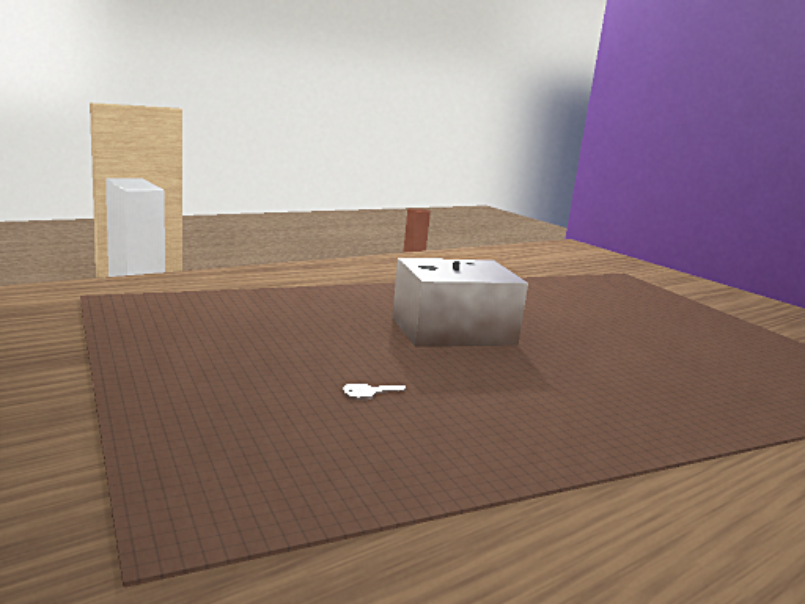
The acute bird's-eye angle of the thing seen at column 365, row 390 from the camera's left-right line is 21°.
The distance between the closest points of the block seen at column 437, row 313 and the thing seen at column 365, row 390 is 9.1 cm.
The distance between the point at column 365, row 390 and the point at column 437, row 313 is 12.8 cm.
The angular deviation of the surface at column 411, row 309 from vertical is 0°.
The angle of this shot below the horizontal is 18°.
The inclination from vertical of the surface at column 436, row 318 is 0°.
